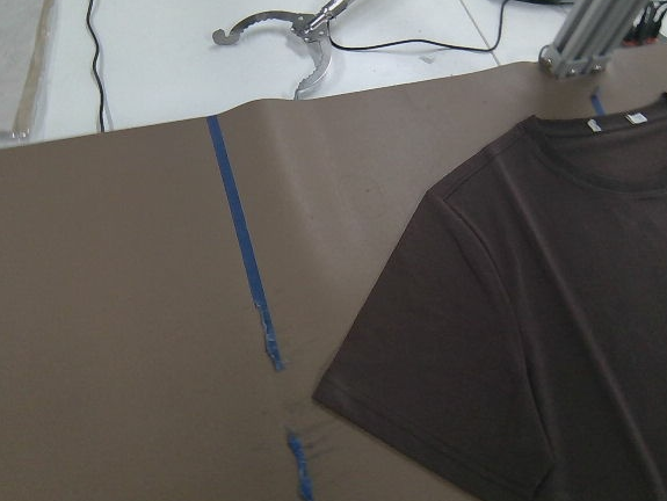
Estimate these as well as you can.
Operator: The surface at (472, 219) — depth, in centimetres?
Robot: 49.5 centimetres
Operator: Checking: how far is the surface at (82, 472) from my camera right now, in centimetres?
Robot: 36.5 centimetres
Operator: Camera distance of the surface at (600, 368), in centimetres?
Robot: 43.8 centimetres
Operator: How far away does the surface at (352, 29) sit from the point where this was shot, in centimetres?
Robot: 74.7 centimetres
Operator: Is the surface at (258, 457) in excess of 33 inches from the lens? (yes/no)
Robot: No
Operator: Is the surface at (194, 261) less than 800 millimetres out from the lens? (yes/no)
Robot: Yes
